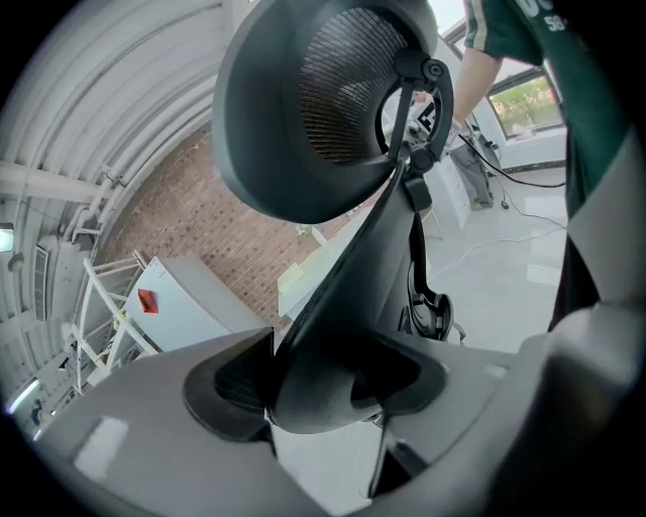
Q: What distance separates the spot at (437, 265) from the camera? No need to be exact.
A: 4 feet
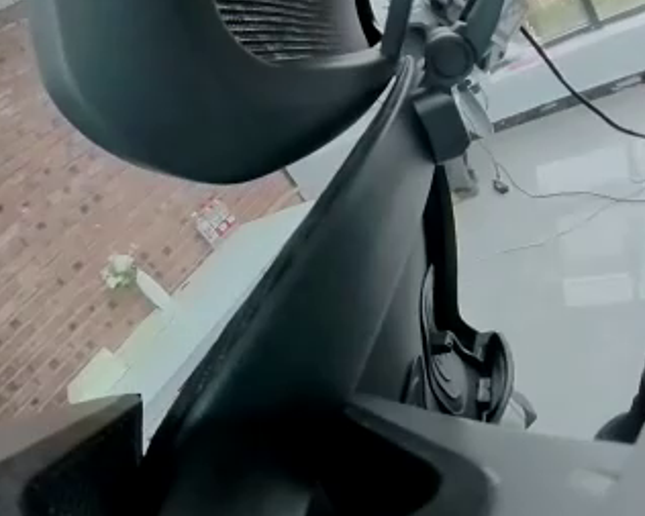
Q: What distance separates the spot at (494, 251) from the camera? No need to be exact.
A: 5 feet
